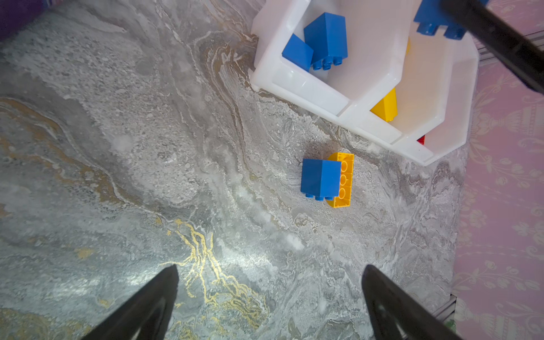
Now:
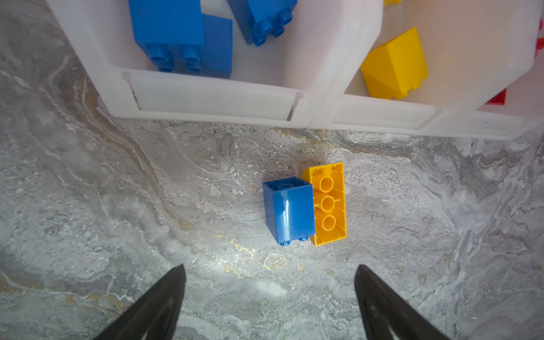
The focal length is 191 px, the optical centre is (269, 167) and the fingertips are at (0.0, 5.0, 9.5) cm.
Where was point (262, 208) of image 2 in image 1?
[300, 177]
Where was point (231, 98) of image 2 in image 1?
[317, 92]
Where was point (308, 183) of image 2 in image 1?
[338, 160]
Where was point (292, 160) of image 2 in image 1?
[320, 148]
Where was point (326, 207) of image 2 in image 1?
[341, 182]
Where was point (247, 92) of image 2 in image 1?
[327, 92]
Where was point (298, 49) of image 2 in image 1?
[345, 78]
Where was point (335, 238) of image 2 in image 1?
[344, 205]
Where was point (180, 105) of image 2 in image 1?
[292, 87]
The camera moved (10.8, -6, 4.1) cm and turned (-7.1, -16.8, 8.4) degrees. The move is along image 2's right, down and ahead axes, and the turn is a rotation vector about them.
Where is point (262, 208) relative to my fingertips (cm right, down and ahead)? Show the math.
In image 1: (300, 177)
Lens distortion: small
With the camera's turn undone = (300, 177) rotated by (7.1, 16.8, -8.4) degrees = (362, 143)
Disparity in x = 362 - 262 = 100 px
Pixels from centre = 362 - 269 = 93 px
Depth = (focal length * move right - pixels from centre * move ahead) / disparity = (191 * 10.8 - 93 * 4.1) / 100 = (2062.8 - 381.3) / 100 = 1681.5 / 100 = 16.8 cm
Right of the camera: about -0.6 cm
Down from the camera: about 3.4 cm
From the fingertips = (right, down, depth) - fingertips = (-0.6, 3.4, 16.8) - (0.0, 5.0, 9.5) = (-0.6, -1.6, 7.3) cm
Would closing now pinch that exact spot? no
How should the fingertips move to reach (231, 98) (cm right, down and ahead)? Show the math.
In image 1: (317, 92)
Lens distortion: small
With the camera's turn undone = (317, 92) rotated by (7.1, 16.8, -8.4) degrees = (372, 39)
Disparity in x = 372 - 231 = 141 px
Pixels from centre = 372 - 269 = 103 px
Depth = (focal length * move right - pixels from centre * move ahead) / disparity = (191 * 10.8 - 103 * 4.1) / 141 = (2062.8 - 422.3) / 141 = 1640.5 / 141 = 11.6 cm
Right of the camera: about -2.3 cm
Down from the camera: about -3.9 cm
From the fingertips = (right, down, depth) - fingertips = (-2.3, -3.9, 11.6) - (0.0, 5.0, 9.5) = (-2.3, -8.9, 2.1) cm
Would closing now pinch that exact spot? no
